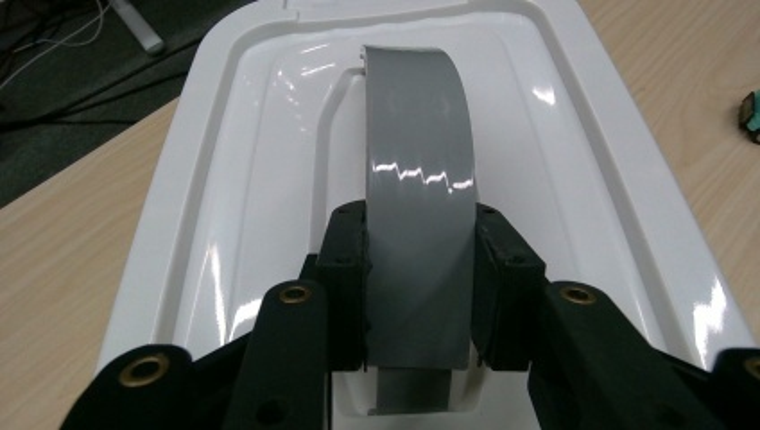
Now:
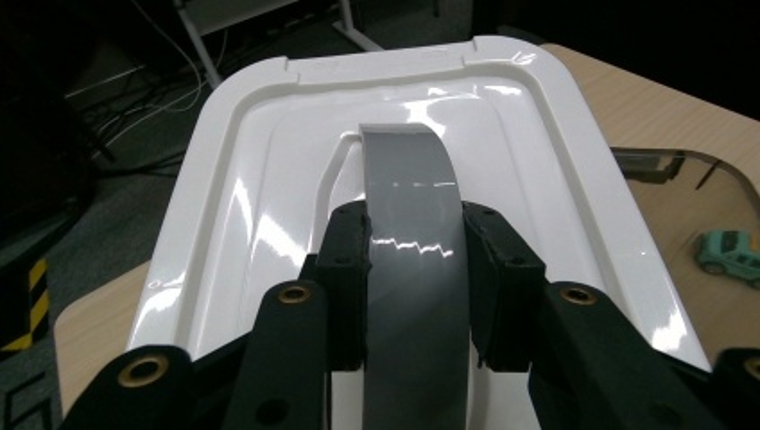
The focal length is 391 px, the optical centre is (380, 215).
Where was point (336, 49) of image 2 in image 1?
out of view
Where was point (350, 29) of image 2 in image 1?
out of view
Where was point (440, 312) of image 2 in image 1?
moved
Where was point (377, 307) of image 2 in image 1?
moved
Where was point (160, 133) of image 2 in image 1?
[62, 73]
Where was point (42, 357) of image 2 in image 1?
out of view
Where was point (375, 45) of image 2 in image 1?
out of view
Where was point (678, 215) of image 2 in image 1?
[712, 76]
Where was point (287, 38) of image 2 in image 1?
out of view
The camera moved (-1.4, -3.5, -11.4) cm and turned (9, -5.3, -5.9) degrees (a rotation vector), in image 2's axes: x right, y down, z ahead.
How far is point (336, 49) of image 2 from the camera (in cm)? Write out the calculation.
Same point in image 1: out of view, so can't triangulate
Estimated depth ≈ 209.2 cm
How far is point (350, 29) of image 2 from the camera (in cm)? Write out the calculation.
Same point in image 1: out of view, so can't triangulate
Estimated depth ≈ 214.1 cm
